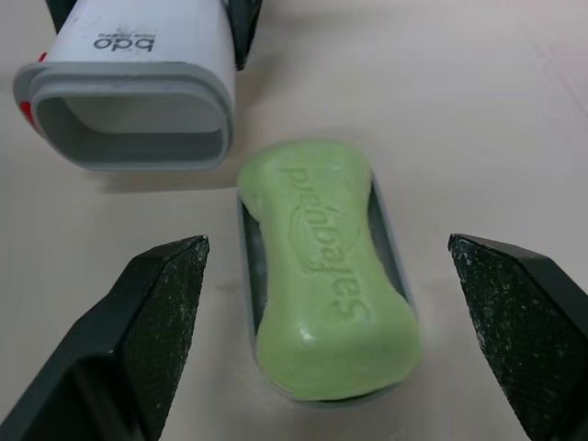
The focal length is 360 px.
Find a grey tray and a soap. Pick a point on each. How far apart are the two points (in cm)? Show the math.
Grey tray: at (391, 254), depth: about 13.4 cm
Soap: at (327, 294), depth: about 10.0 cm
Difference across the image: about 2.8 cm
Depth difference = 13.4 - 10.0 = 3.4 cm
Straight-line distance = sqrt(difference across the image^2 + depth difference^2) = sqrt(2.8^2 + 3.4^2) = 4.4 cm
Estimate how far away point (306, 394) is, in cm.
9.4
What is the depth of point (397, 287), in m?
0.126
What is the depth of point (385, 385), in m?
0.097
